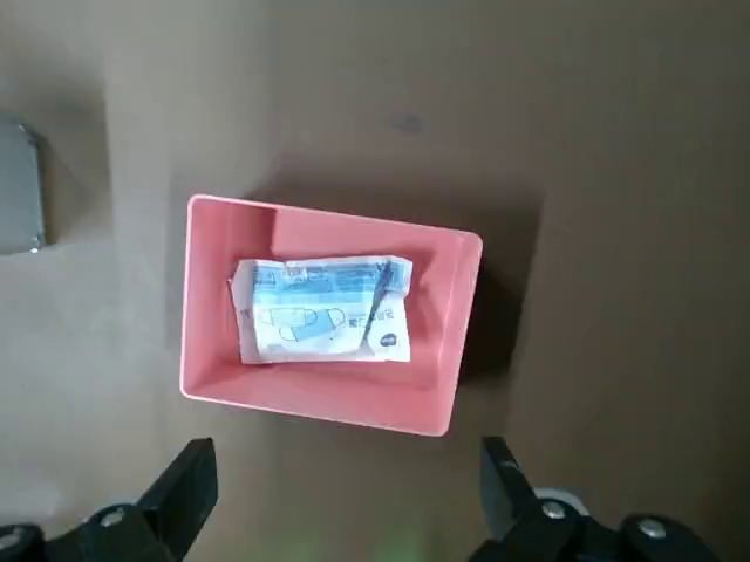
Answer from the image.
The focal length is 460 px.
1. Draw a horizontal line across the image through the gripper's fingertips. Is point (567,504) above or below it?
below
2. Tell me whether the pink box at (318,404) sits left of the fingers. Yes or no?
yes
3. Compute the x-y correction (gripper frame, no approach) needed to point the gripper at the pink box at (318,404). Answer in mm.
left by 64 millimeters, down by 140 millimeters
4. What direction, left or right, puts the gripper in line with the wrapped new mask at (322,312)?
left
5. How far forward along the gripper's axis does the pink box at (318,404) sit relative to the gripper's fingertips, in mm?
385 millimeters
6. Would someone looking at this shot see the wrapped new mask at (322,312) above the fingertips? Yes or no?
yes
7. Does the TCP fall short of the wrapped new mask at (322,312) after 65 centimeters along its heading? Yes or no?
no
